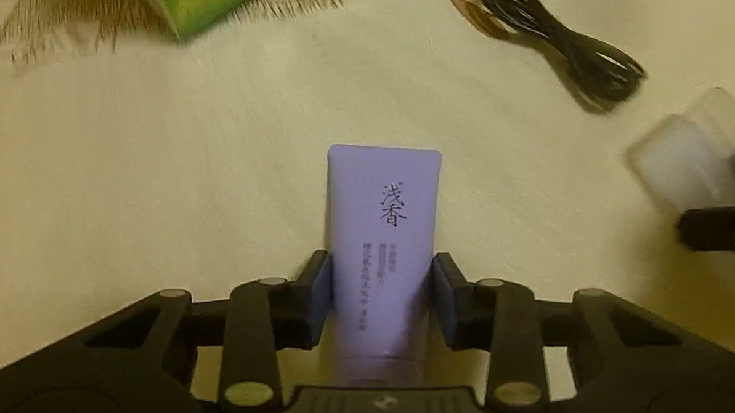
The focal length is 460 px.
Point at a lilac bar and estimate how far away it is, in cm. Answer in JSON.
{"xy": [384, 191], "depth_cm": 14.3}
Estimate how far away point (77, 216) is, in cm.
17.1
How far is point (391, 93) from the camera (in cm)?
20.7
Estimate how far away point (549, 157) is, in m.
0.195
